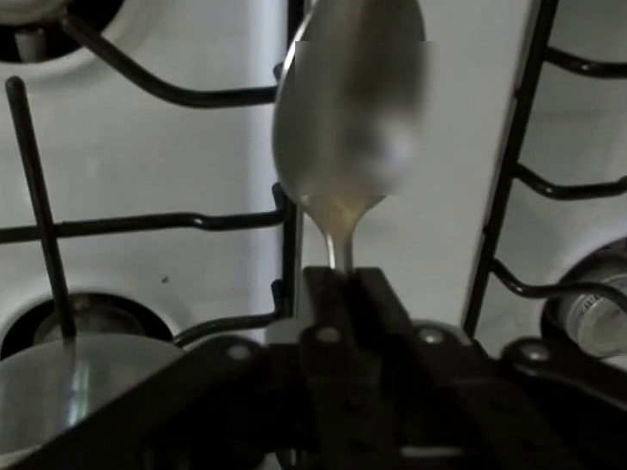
> Tell me the distance from the camera to pixel (27, 152). Give it in cm. Roughly is fine.
23
> Tell me the distance from the camera to pixel (438, 135). Give it in cm. Roughly is fine.
31
> Tell me the distance from the camera to pixel (304, 59). Give it in cm. Roughly is fine.
17
> Tell me the distance from the camera to pixel (12, 268). Give it in cm. Roughly is fine.
30
> Tell me the distance from the camera to pixel (443, 210). Give it in cm. Roughly is fine.
33
> Tell me the distance from the camera to pixel (479, 269). Give it in cm. Roughly is fine.
36
> Range to pixel (455, 209)? Give it in cm. Roughly is fine.
33
> Give the 3D distance separating pixel (304, 59) and pixel (438, 135). Give it in cm. Roughly is fine.
15
